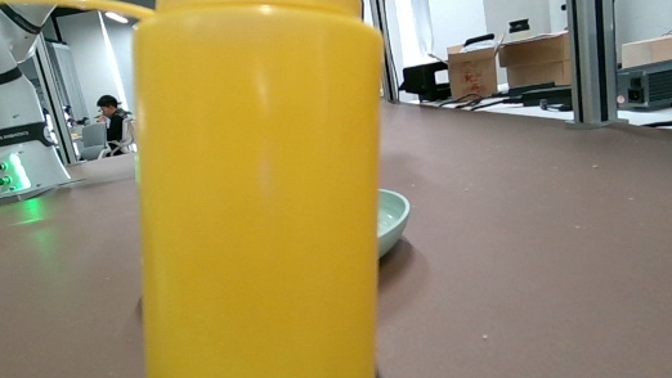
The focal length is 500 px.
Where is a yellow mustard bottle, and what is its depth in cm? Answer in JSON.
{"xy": [259, 57], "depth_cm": 7.9}
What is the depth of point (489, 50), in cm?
136.2
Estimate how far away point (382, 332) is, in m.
0.245
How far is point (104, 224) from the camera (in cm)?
62.1
